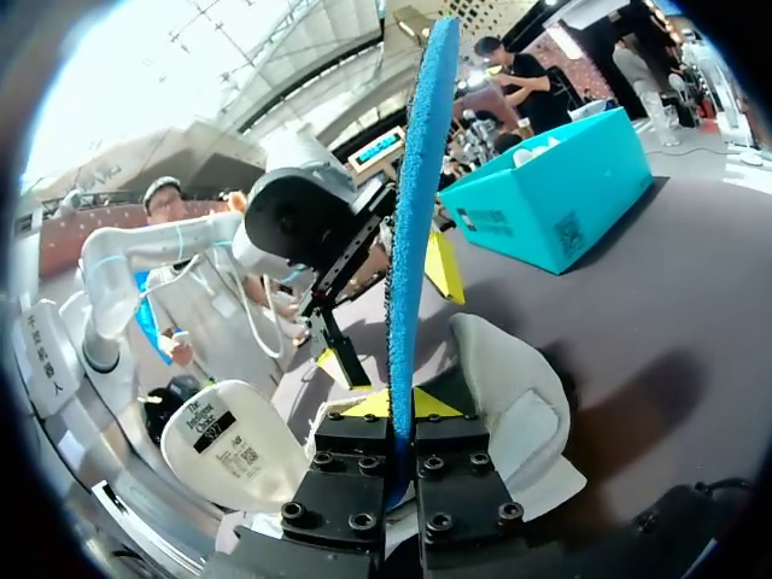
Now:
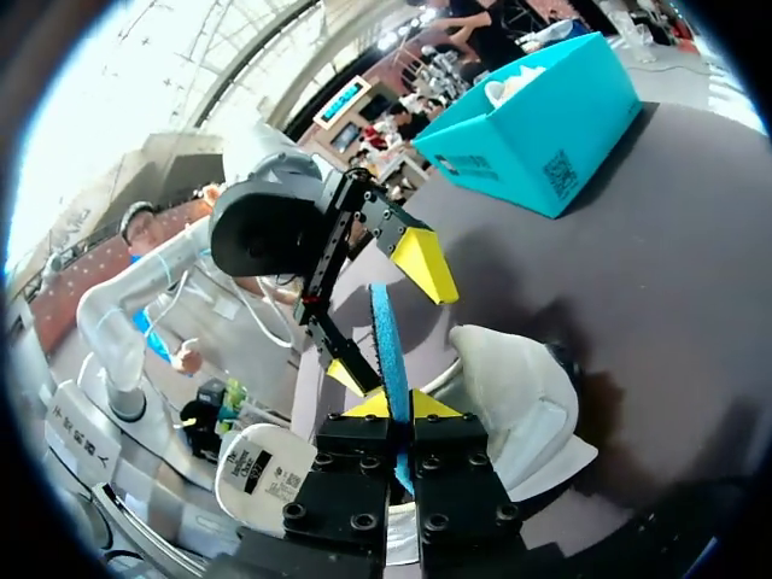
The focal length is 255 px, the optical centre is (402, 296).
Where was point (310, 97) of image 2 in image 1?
[350, 136]
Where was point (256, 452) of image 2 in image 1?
[220, 411]
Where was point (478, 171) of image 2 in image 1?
[494, 227]
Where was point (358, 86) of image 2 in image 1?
[397, 137]
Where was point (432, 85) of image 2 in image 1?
[466, 150]
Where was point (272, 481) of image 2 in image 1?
[226, 449]
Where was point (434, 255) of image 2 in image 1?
[449, 256]
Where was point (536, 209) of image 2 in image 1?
[542, 266]
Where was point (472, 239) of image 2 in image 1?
[478, 289]
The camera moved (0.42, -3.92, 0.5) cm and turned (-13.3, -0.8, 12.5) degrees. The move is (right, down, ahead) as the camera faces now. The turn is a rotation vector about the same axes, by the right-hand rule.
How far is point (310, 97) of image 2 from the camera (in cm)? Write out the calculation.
In image 1: (350, 136)
Lens distortion: too large to triangulate
Depth by eye ≈ 500.1 cm
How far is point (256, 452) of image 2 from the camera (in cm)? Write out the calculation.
In image 1: (220, 411)
Lens distortion: too large to triangulate
Depth by eye ≈ 12.2 cm
